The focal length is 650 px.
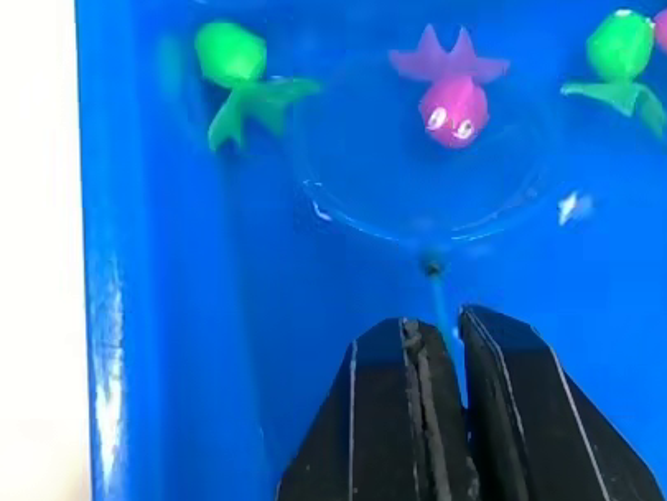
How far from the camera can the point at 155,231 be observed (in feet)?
0.341

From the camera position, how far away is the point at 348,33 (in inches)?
7.46

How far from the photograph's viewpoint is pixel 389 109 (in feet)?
0.585

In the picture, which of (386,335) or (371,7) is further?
(371,7)

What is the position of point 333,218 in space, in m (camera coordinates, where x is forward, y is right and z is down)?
(0.165, 0.000, -0.008)

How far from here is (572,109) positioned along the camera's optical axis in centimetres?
17.6

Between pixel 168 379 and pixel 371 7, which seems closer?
pixel 168 379

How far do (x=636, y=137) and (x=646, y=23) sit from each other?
0.032m

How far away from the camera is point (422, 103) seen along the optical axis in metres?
0.172

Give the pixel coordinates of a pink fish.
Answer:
[452, 99]

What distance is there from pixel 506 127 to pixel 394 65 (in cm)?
3.7

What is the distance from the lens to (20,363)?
0.176 m

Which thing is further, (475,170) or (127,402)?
(475,170)

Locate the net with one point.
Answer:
[425, 165]

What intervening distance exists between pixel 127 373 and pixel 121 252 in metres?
0.018

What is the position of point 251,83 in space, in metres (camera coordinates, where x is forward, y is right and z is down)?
(0.177, -0.022, -0.044)

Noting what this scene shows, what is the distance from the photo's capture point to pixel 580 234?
0.161 meters

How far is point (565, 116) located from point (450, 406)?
13.0 cm

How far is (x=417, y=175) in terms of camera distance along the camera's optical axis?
0.169 metres
